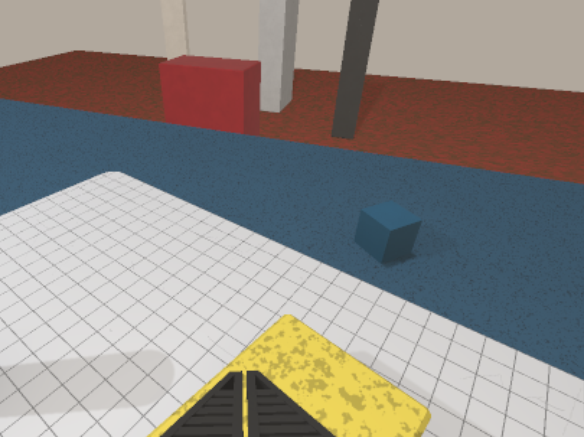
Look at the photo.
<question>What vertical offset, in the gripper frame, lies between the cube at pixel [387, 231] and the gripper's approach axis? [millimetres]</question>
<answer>14 millimeters up</answer>
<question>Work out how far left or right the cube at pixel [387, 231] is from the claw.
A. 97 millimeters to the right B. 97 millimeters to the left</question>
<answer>A.</answer>
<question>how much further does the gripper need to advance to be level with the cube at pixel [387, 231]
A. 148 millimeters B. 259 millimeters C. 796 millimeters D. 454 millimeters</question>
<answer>A.</answer>
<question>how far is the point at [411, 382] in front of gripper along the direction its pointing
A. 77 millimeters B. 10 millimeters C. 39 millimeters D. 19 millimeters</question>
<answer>A.</answer>
